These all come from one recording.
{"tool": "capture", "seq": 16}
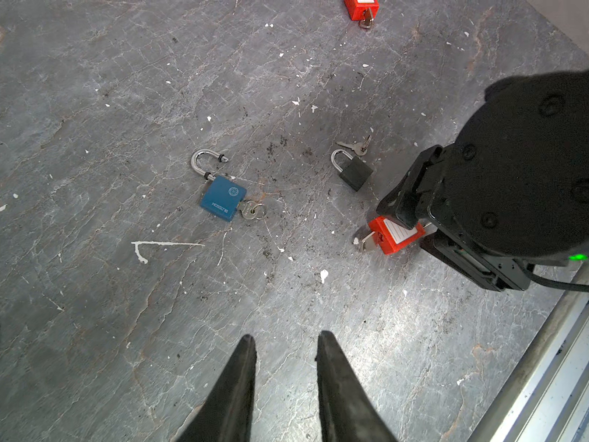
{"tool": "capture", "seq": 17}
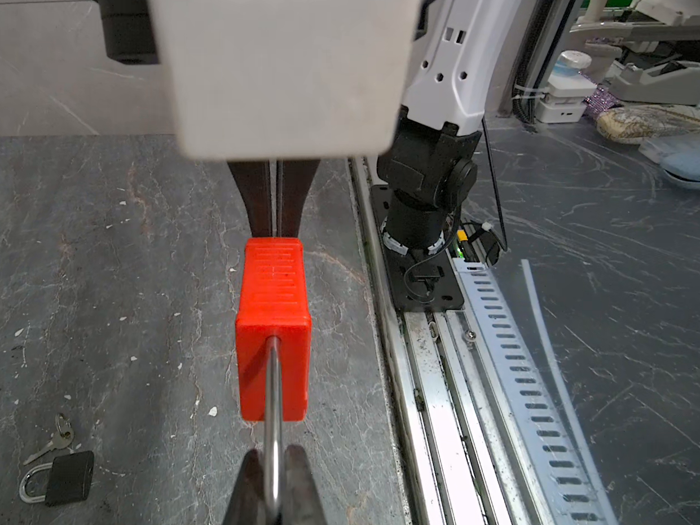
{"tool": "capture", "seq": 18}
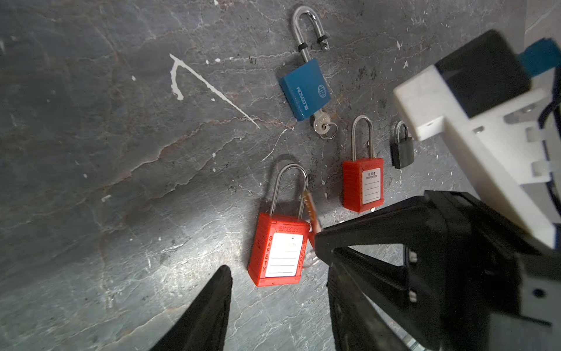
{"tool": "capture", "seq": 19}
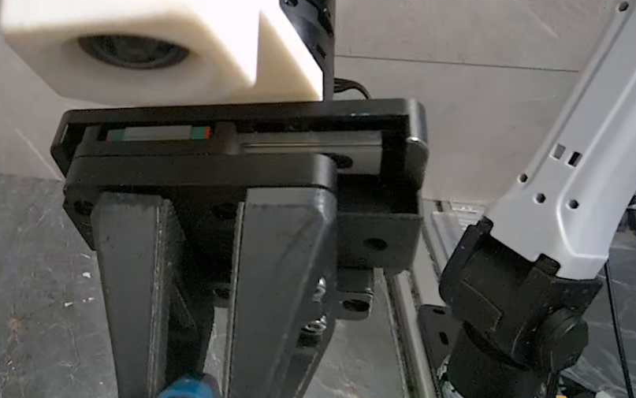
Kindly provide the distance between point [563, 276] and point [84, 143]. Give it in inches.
13.8 in
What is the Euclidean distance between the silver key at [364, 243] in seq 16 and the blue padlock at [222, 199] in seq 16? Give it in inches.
6.3 in
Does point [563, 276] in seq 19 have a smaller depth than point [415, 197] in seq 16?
nope
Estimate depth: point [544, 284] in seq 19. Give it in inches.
16.1 in
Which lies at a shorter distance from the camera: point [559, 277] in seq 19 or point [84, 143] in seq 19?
point [84, 143] in seq 19
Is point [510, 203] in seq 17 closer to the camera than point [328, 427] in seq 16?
nope
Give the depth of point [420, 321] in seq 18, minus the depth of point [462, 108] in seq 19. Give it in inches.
-25.0 in
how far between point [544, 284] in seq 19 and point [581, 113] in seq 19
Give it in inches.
4.1 in
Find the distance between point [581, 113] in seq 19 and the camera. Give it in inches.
15.6 in
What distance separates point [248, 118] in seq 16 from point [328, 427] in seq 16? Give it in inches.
11.5 in
